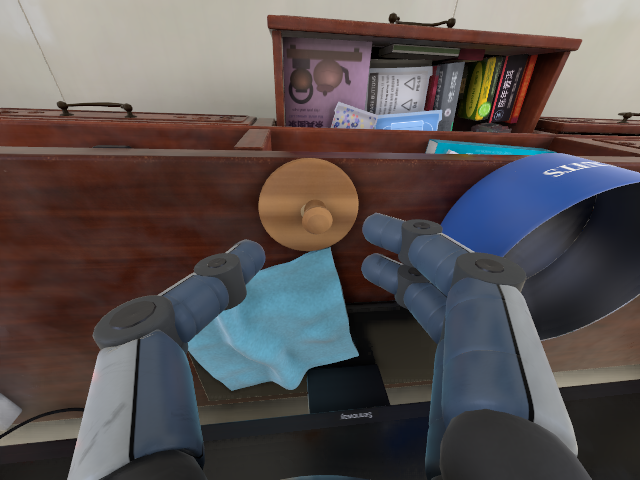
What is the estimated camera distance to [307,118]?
390 millimetres

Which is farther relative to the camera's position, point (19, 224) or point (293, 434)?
point (293, 434)

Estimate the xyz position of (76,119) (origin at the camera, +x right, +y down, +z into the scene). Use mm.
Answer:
(-342, -169, 340)

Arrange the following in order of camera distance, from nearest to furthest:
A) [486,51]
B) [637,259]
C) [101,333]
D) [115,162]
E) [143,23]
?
[101,333], [115,162], [637,259], [486,51], [143,23]

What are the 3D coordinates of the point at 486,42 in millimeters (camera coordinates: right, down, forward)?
(235, -279, 341)

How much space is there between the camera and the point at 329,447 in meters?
0.29

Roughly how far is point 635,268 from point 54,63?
0.95 meters

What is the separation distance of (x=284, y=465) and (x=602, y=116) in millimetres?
1044

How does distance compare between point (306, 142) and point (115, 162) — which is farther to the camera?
point (306, 142)

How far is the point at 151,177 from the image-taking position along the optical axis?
21.9cm

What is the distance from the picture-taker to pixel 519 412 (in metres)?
0.04

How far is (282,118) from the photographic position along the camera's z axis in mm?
372

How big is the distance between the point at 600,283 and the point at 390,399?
0.39 metres

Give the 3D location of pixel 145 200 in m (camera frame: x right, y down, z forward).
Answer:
(-0.166, -0.038, 0.230)

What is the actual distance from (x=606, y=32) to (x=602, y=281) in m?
0.65

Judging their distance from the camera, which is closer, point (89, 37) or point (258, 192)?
point (258, 192)

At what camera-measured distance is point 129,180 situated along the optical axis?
21.9cm

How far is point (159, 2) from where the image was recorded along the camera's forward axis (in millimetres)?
439

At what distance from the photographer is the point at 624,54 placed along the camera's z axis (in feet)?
1.86

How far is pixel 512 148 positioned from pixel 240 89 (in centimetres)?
52.5

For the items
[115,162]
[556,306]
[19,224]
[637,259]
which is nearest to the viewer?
[115,162]

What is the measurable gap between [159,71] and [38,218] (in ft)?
1.38

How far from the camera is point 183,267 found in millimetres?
276
